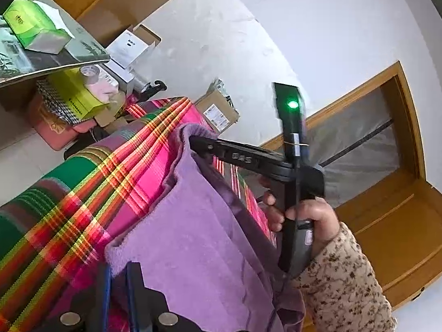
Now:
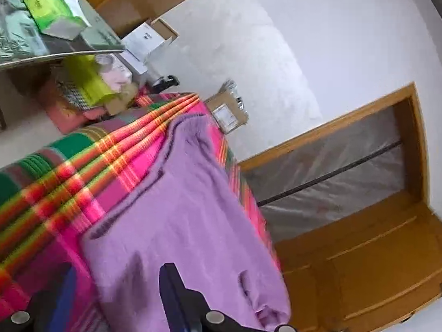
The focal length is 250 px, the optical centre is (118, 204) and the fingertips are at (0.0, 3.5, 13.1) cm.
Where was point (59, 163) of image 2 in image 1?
[63, 196]
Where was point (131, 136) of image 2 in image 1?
[133, 153]
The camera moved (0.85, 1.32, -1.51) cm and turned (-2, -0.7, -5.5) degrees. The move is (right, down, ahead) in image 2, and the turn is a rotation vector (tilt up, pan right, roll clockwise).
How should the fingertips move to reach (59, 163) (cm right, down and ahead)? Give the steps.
Same point in image 1: (63, 196)
Lens distortion: small
Without the rotation = (63, 196) rotated by (2, 0.7, 5.5) degrees = (68, 182)
Disparity in y = 182 - 163 = 19 px
Pixels from centre = 182 - 204 = -22 px
Depth = (focal length * move down - pixels from centre * move ahead) / disparity = (250 * 1.32 - (-22) * (-1.51)) / 19 = (330 - 33.22) / 19 = 296.78 / 19 = 15.6 cm
Right of the camera = (x - centre x) * depth / focal length = (59 - 118) * 15.6 / 250 = -3.7 cm
Down from the camera = (y - centre y) * depth / focal length = (163 - 204) * 15.6 / 250 = -2.6 cm
From the fingertips = (right, down, depth) - fingertips = (-3.7, -2.6, 15.6) - (0.0, 3.5, 13.1) = (-3.7, -6.1, 2.5) cm
If I closed now, would that point be between the fingertips? no
